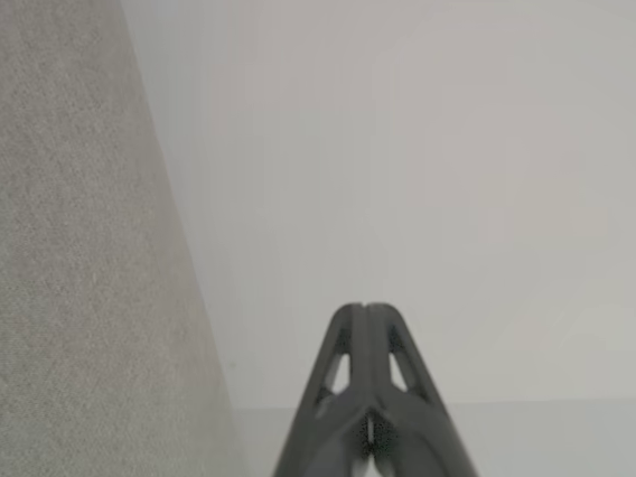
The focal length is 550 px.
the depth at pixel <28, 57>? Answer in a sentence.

From the viewpoint of this photo, pixel <28, 57> is 8.8 in away.

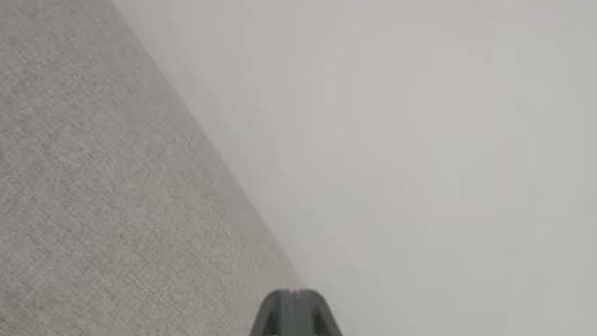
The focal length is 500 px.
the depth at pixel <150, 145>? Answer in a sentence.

From the viewpoint of this photo, pixel <150, 145> is 12.4 in away.

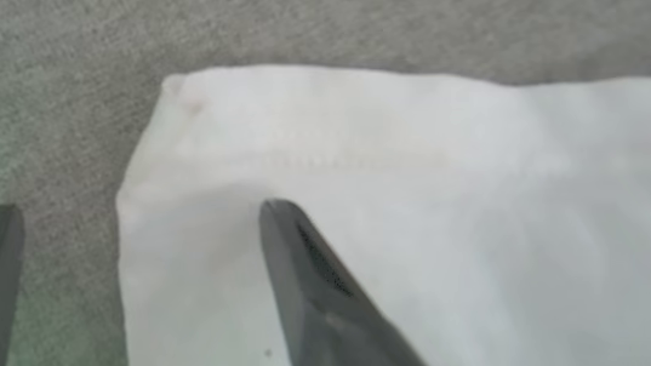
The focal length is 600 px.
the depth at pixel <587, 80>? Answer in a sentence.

From the viewpoint of this photo, pixel <587, 80> is 5.7 in away.

